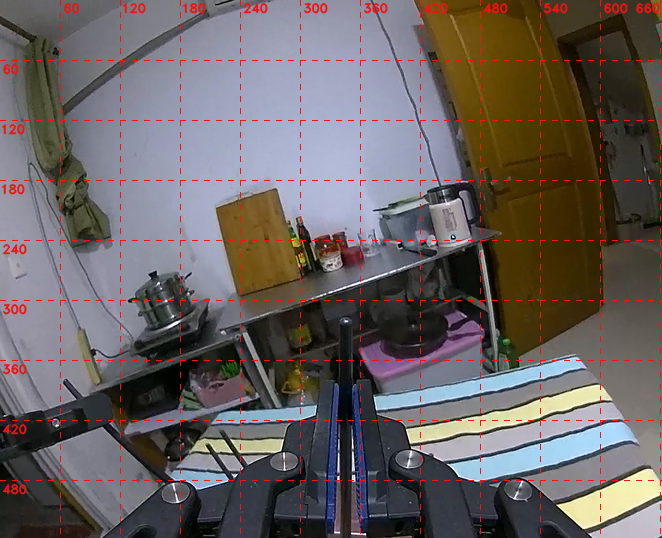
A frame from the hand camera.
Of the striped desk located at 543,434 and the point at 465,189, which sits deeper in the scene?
the point at 465,189

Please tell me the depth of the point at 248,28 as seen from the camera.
1.47 m

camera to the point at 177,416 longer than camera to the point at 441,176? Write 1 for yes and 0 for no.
0

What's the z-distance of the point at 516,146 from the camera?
1.41 m

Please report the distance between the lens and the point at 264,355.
1.49 m

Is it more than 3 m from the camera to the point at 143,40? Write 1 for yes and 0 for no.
0

